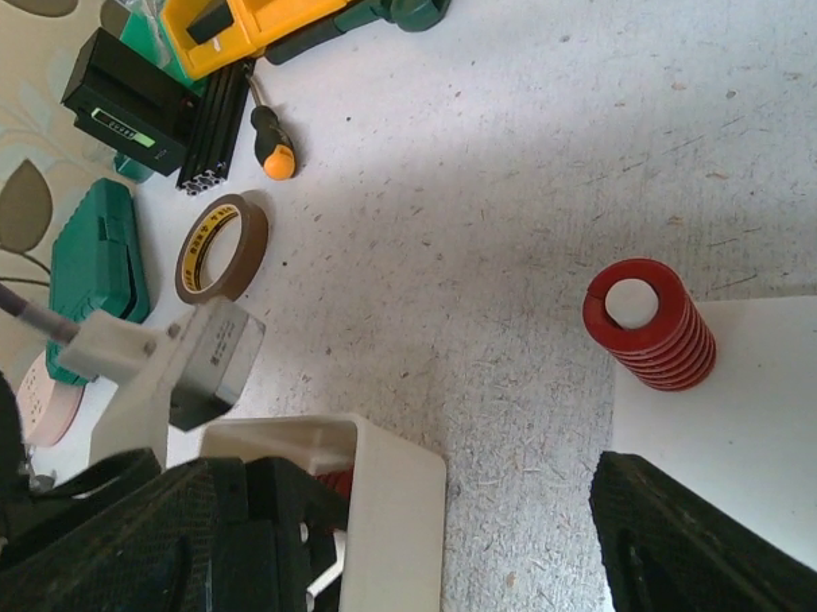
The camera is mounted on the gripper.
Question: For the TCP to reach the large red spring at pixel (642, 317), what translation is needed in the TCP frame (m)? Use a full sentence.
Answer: From the current fingertip position, the large red spring at pixel (642, 317) is reached by moving 0.072 m right, 0.001 m up and 0.065 m forward.

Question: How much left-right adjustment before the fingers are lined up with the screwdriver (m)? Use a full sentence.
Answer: To be in line with the screwdriver, the fingertips should slide 0.096 m left.

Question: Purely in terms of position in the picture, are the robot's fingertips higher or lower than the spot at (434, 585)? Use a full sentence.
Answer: In the picture, the robot's fingertips appear higher than the spot at (434, 585).

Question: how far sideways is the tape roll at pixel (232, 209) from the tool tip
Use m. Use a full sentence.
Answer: To line the gripper up with the tape roll at pixel (232, 209), it needs to move 0.140 m left.

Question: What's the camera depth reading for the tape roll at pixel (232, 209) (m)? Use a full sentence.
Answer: Measured from the camera, the tape roll at pixel (232, 209) is 0.443 m away.

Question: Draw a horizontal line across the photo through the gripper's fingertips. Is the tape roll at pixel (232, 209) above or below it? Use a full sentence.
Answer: In the photo, the tape roll at pixel (232, 209) is above the gripper's fingertips.

